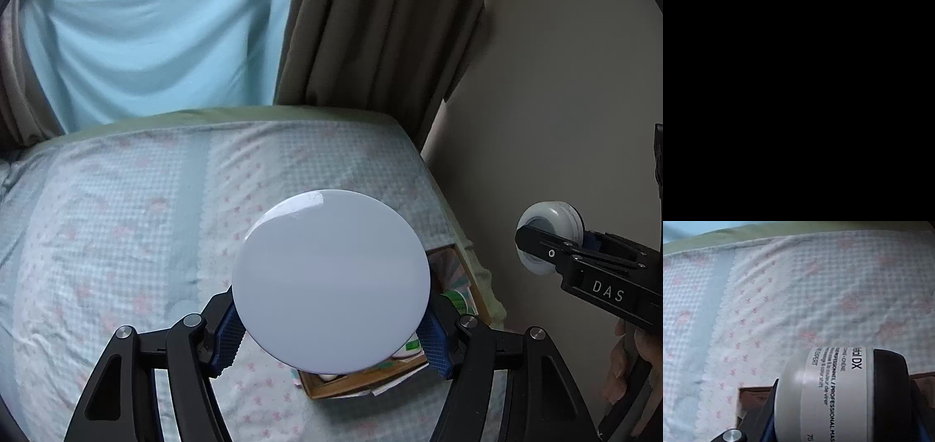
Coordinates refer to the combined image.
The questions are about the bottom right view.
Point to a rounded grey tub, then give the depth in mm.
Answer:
(841, 410), 83 mm

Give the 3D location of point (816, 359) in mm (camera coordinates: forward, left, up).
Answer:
(95, -6, -11)

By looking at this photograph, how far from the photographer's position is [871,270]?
568mm

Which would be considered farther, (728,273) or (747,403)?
(728,273)

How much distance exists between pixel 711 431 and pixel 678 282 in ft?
1.448

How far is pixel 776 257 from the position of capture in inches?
25.66

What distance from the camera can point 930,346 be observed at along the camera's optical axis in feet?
1.457

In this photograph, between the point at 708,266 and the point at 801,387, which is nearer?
the point at 801,387

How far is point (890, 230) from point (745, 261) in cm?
39.7

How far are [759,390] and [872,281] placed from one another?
0.344 metres

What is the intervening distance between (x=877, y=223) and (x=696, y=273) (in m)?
0.536

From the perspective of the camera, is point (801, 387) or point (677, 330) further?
point (677, 330)

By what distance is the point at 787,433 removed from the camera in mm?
87

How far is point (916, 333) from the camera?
1.527 ft

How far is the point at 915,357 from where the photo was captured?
1.448ft

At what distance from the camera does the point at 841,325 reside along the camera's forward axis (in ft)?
1.678

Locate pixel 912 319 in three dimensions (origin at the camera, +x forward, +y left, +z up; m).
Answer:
(0.482, -0.227, 0.024)

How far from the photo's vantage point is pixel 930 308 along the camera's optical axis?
1.595ft
